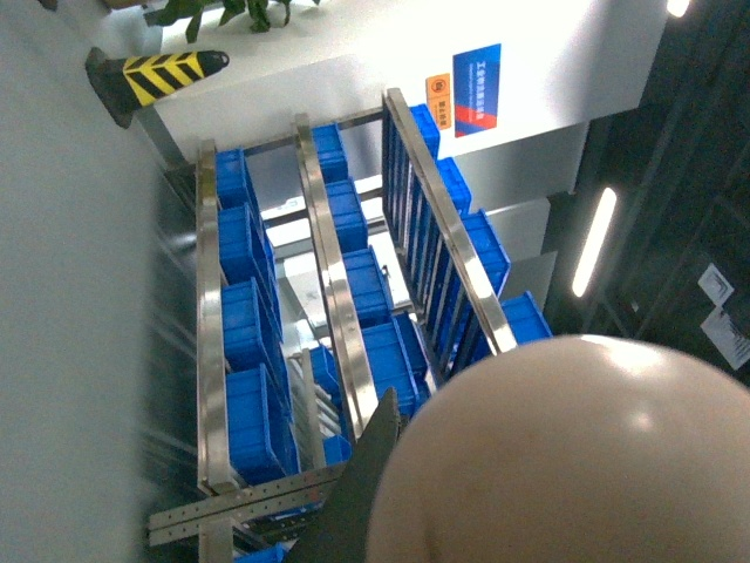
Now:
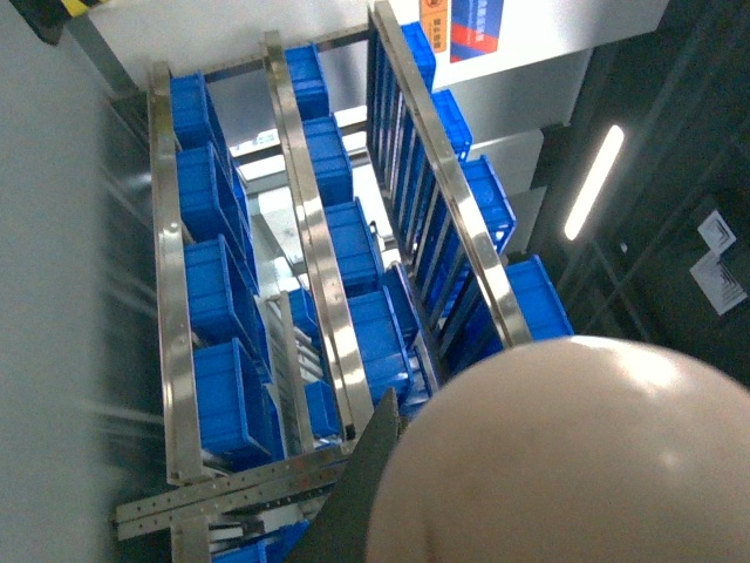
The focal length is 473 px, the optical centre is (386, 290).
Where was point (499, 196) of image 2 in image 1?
[495, 242]
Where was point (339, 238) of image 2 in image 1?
[354, 279]
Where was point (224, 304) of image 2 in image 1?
[253, 335]
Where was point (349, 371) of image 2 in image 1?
[362, 388]
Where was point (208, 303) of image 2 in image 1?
[239, 334]
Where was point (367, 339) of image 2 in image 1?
[378, 363]
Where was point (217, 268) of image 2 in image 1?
[249, 305]
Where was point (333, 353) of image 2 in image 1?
[348, 375]
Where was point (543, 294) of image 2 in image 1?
[535, 324]
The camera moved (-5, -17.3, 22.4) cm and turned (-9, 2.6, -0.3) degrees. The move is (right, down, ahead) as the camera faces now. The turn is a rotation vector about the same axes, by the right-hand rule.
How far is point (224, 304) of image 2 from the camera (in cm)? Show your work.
In image 1: (253, 335)
Lens distortion: small
Without the rotation = (253, 335) rotated by (9, -2.6, 0.3) degrees = (230, 260)
Parallax in y = 260 - 304 = -44 px
Pixels from centre = 260 - 290 = -30 px
Depth = (focal length * move down - pixels from centre * move ahead) / parallax = (473 * (-17.3) - (-30) * 22.4) / (-44) = (-8182.9 - (-672)) / (-44) = -7510.9 / (-44) = 170.7 cm
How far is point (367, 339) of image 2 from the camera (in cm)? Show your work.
In image 1: (378, 363)
Lens distortion: small
Without the rotation = (378, 363) rotated by (9, -2.6, 0.3) degrees = (356, 288)
Parallax in y = 288 - 339 = -51 px
Pixels from centre = 288 - 290 = -2 px
Depth = (focal length * move down - pixels from centre * move ahead) / parallax = (473 * (-17.3) - (-2) * 22.4) / (-51) = (-8182.9 - (-44.8)) / (-51) = -8138.1 / (-51) = 159.6 cm
